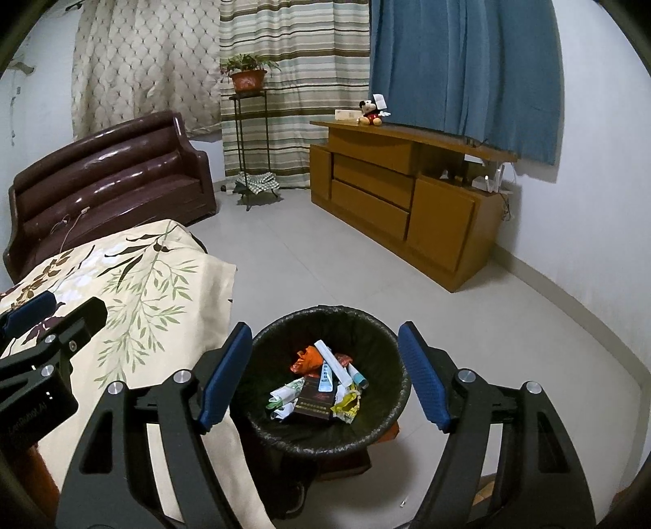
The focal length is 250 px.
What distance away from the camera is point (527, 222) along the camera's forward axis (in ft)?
3.597

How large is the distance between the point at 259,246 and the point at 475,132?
1489 mm

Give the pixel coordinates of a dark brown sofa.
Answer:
[110,179]

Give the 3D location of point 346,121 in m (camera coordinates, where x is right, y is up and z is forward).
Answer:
(0.130, 0.886, 1.400)

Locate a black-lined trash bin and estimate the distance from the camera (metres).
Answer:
(383,338), 0.364 metres

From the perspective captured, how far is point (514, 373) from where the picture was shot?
72.7 cm

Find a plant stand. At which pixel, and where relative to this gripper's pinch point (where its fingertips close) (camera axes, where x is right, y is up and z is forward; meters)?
(267,134), offset (-0.499, 1.133, 1.779)

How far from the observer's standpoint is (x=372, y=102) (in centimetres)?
136.1

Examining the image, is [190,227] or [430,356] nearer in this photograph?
[430,356]

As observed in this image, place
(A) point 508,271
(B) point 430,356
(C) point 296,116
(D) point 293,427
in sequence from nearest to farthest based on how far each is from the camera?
(B) point 430,356
(D) point 293,427
(A) point 508,271
(C) point 296,116

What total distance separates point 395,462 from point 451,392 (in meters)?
0.717

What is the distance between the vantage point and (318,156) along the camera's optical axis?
1706 mm

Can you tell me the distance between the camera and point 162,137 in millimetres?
1704

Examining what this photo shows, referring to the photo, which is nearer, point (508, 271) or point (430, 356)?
point (430, 356)

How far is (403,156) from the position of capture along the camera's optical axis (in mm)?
1064

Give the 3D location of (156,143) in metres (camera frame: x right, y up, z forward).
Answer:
(-1.515, 1.065, 1.674)

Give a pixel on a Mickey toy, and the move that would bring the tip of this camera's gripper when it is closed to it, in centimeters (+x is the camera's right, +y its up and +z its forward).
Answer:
(371, 112), offset (28.4, 97.3, 121.8)

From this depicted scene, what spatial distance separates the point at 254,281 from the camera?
123.6 centimetres

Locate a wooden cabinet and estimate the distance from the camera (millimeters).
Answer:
(403, 204), 1216 millimeters

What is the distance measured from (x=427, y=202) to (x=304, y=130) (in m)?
1.428

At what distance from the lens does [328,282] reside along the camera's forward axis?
48.51 inches

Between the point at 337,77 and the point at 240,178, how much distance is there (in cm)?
120.4
